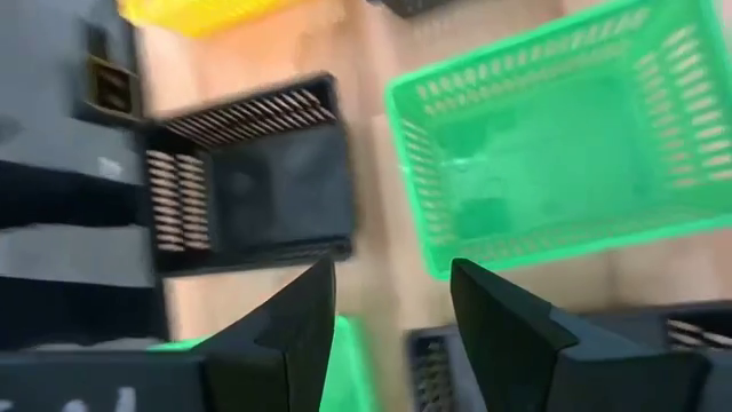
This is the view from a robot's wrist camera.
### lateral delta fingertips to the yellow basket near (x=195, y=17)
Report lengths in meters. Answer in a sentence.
The sideways correction needed to align the end effector with the yellow basket near (x=195, y=17) is 0.141 m to the left.

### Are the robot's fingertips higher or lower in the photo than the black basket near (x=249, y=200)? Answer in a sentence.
In the photo, the robot's fingertips appear lower than the black basket near (x=249, y=200).

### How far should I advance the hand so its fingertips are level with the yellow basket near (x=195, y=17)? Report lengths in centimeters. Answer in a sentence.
The gripper's remaining advance to be level with the yellow basket near (x=195, y=17) is 22.0 cm.

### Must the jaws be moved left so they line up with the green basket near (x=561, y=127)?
no

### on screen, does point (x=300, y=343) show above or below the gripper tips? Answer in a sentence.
Point (x=300, y=343) appears below the gripper tips in the frame.

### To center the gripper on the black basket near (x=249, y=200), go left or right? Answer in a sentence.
From the hand's current position, the black basket near (x=249, y=200) is to the left.

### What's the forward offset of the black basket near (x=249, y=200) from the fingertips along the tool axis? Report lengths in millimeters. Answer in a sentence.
In the gripper's forward direction, the gap from the tips to the black basket near (x=249, y=200) measures 181 mm.

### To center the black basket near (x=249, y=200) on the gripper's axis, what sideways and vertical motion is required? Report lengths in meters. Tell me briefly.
It's 0.102 m to the left and 0.041 m down.

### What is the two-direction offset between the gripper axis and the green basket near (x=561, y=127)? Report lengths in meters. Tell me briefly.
It's 0.111 m to the right and 0.023 m up.

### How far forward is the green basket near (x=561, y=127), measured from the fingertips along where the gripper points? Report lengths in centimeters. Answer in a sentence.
The forward offset of the green basket near (x=561, y=127) from the gripper's fingertips along the approach axis is 13.5 cm.

